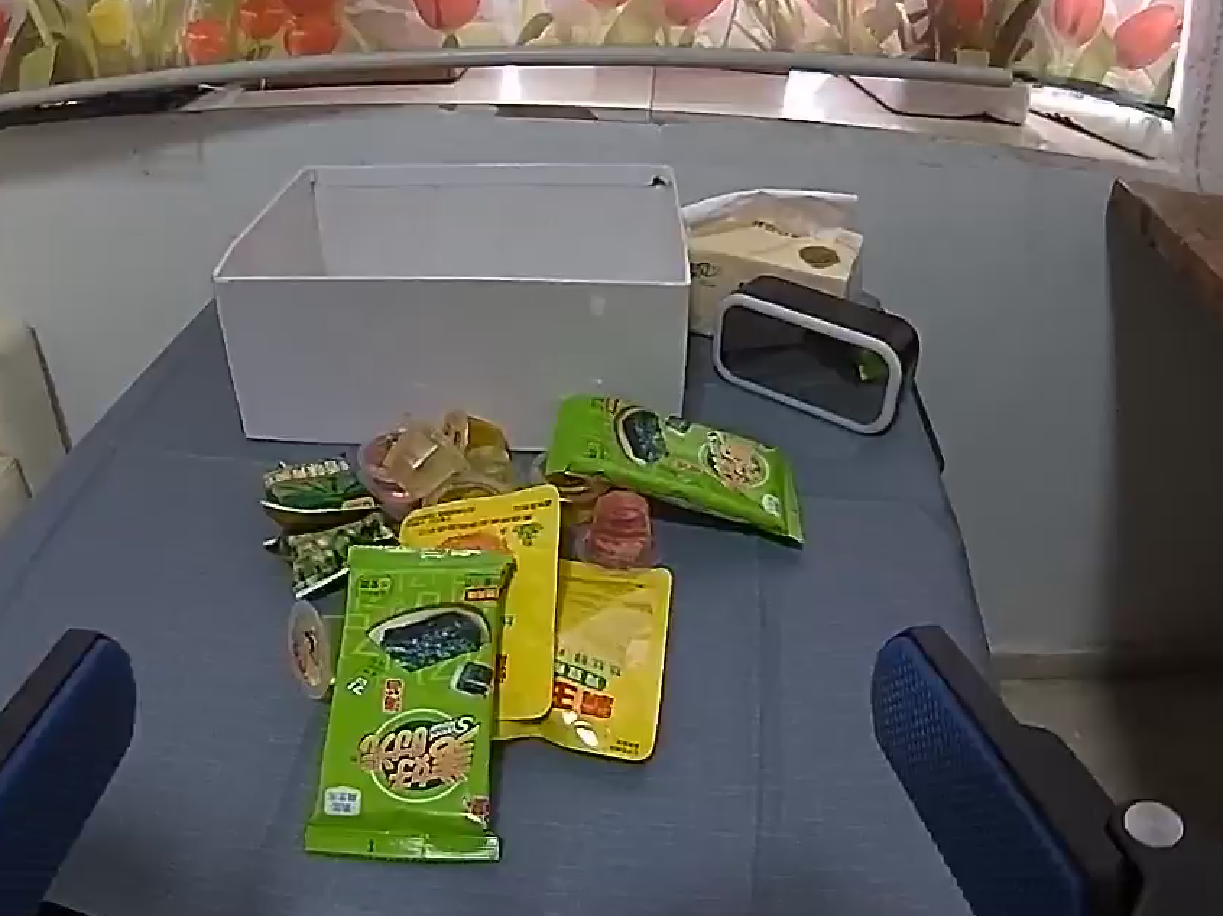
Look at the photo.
**Question:** Which would more easily pass through a narrow gap, the white box near 379,292 or the green pack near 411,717?
**Answer:** the green pack

**Question:** When sorting by increasing size, is it an error if the white box near 379,292 comes earlier than the green pack?
**Answer:** yes

**Question:** If arms enter from the left and right edges of the photo and the nearer arm always does the grasp, should the right arm take the white box near 379,292?
**Answer:** no

**Question:** Suppose the arm on whichever side of the frame is closer handles the green pack. Is that the right-side arm?
**Answer:** no

